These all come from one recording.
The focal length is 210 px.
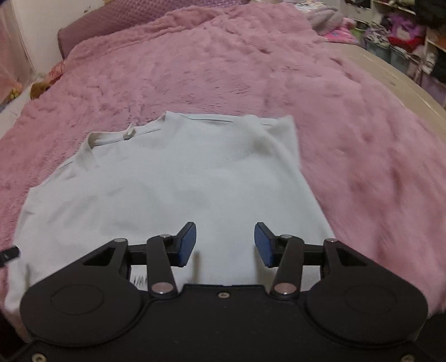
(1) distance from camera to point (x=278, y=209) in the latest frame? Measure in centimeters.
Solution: Approximately 17.2 centimeters
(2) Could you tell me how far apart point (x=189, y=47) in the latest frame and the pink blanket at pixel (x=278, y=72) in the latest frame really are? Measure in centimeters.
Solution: Approximately 44.7 centimeters
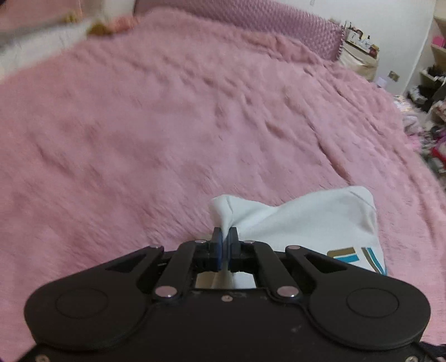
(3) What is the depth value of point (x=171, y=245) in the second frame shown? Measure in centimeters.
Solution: Approximately 19.2 centimeters
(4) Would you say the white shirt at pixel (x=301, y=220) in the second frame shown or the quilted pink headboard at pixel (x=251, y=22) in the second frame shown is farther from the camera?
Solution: The quilted pink headboard
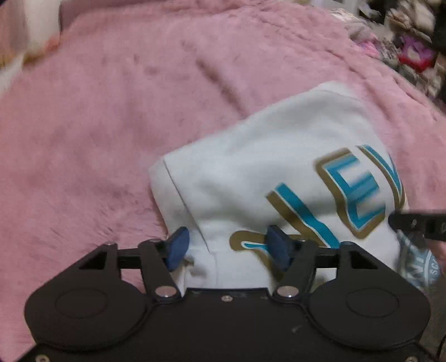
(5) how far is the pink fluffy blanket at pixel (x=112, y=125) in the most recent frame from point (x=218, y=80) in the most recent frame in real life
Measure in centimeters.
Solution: Approximately 14.7 centimeters
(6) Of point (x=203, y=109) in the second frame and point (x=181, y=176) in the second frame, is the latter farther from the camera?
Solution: No
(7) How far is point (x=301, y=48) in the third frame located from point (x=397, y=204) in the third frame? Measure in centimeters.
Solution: Approximately 39.3 centimeters
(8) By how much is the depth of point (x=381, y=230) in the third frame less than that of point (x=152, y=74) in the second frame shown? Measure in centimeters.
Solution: 29.1 centimeters
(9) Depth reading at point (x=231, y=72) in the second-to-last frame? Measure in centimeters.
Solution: Approximately 54.7 centimeters
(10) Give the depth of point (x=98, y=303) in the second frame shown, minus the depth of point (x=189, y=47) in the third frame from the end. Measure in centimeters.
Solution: -58.1 centimeters
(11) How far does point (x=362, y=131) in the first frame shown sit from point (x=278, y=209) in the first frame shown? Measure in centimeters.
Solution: Approximately 15.0 centimeters
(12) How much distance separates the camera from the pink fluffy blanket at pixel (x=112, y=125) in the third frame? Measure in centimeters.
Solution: Approximately 20.5 centimeters
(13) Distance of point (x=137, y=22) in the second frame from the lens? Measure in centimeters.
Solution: Approximately 98.9 centimeters
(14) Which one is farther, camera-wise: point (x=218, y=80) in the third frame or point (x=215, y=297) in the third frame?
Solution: Point (x=218, y=80) in the third frame
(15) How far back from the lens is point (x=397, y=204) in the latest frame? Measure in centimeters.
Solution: Approximately 14.8 centimeters
